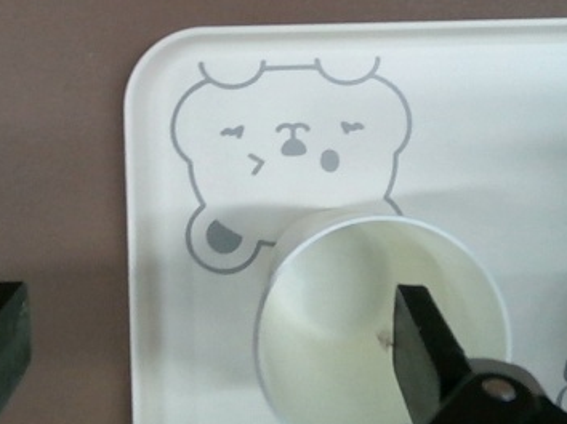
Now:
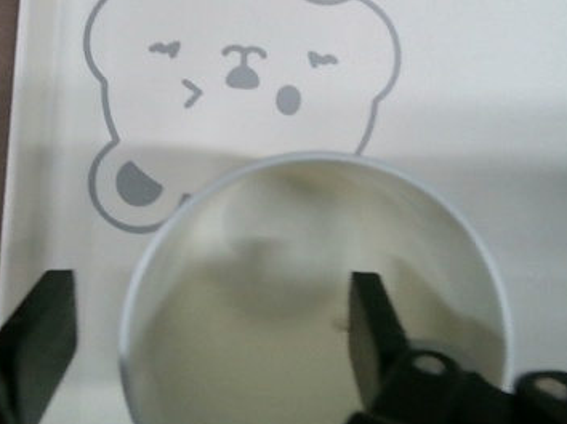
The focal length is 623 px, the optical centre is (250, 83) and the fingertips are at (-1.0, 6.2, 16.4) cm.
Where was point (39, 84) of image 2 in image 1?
[143, 170]
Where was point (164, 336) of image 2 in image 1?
[260, 354]
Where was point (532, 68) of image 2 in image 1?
[510, 114]
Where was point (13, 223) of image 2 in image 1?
[137, 278]
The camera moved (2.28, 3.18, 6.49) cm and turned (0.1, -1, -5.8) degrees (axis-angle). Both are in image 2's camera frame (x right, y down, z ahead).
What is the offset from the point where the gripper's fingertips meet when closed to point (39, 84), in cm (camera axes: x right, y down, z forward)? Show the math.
Same point in image 1: (143, 170)
Lens distortion: small
Without the rotation = (143, 170) rotated by (-0.1, 1, 5.8) degrees = (146, 160)
Parallax in x = 146 - 39 = 107 px
Pixels from centre = 146 - 250 = -104 px
Depth = (focal length * move right - pixels from centre * move ahead) / parallax = (623 * 2.28 - (-104) * 6.49) / 107 = (1420.44 - (-674.96)) / 107 = 2095.4 / 107 = 19.6 cm
Right of the camera = (x - centre x) * depth / focal length = (39 - 250) * 19.6 / 623 = -6.6 cm
Down from the camera = (y - centre y) * depth / focal length = (84 - 83) * 19.6 / 623 = 0.0 cm
From the fingertips = (right, down, depth) - fingertips = (-6.6, 0.0, 19.6) - (-1.0, 6.2, 16.4) = (-5.6, -6.2, 3.2) cm
Between the fingers? no
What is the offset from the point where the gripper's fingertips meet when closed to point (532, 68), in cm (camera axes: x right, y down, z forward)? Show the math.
Same point in image 1: (510, 114)
Lens distortion: small
Without the rotation = (510, 114) rotated by (-0.1, 1, 5.8) degrees = (518, 142)
Parallax in y = 142 - 68 = 74 px
Pixels from centre = 142 - 83 = 59 px
Depth = (focal length * move down - pixels from centre * move ahead) / parallax = (623 * 3.18 - 59 * 6.49) / 74 = (1981.14 - 382.91) / 74 = 1598.23 / 74 = 21.6 cm
Right of the camera = (x - centre x) * depth / focal length = (532 - 250) * 21.6 / 623 = 9.8 cm
Down from the camera = (y - centre y) * depth / focal length = (68 - 83) * 21.6 / 623 = -0.5 cm
From the fingertips = (right, down, depth) - fingertips = (9.8, -0.5, 21.6) - (-1.0, 6.2, 16.4) = (10.8, -6.7, 5.2) cm
Between the fingers? no
